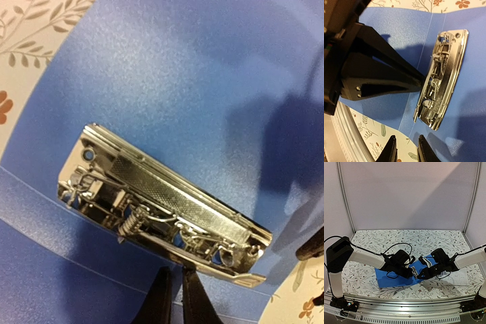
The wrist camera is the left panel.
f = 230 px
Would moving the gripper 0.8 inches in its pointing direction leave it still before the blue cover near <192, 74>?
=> yes
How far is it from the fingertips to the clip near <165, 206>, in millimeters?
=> Measured at the fingertips, my distance to the clip near <165, 206> is 34 millimeters.
